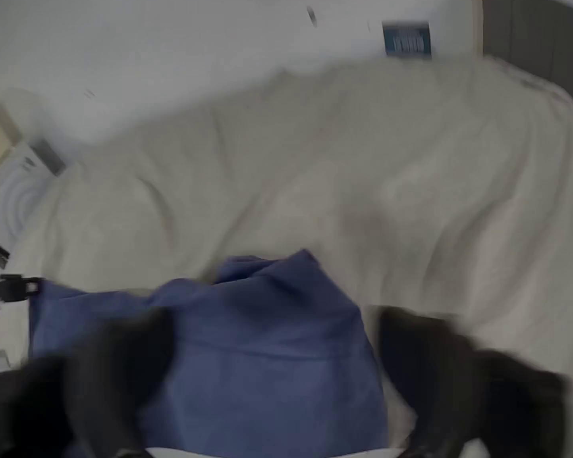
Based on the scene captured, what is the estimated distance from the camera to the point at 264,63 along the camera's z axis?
0.65 m

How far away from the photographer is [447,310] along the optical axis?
152mm

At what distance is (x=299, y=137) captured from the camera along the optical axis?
0.33 metres

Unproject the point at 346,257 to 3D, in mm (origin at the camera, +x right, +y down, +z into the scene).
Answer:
(54, 27, 200)

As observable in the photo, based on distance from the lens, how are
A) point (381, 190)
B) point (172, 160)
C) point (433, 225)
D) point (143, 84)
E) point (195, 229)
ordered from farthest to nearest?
point (143, 84) > point (172, 160) > point (195, 229) > point (381, 190) > point (433, 225)

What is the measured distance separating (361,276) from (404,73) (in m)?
0.53

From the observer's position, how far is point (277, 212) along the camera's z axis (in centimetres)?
25.4

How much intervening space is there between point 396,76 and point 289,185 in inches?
16.62

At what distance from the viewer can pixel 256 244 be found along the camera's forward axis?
0.774 feet

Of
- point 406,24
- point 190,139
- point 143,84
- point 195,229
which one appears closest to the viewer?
point 195,229

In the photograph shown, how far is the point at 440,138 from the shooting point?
253mm

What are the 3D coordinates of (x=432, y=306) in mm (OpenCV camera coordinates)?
(120, 67, 157)

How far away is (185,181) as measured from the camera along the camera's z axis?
343mm

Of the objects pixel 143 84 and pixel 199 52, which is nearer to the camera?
pixel 199 52

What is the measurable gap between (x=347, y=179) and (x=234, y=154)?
0.20 metres

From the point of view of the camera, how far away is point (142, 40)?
1.714ft

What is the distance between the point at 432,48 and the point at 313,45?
0.46 m

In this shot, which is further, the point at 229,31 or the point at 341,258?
the point at 229,31

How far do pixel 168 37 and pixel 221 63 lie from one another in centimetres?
24.0

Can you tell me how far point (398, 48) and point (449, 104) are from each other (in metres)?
0.51

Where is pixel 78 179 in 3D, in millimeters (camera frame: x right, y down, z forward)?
(-733, -150, 553)

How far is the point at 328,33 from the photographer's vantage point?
55.6 cm

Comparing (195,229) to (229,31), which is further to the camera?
(229,31)
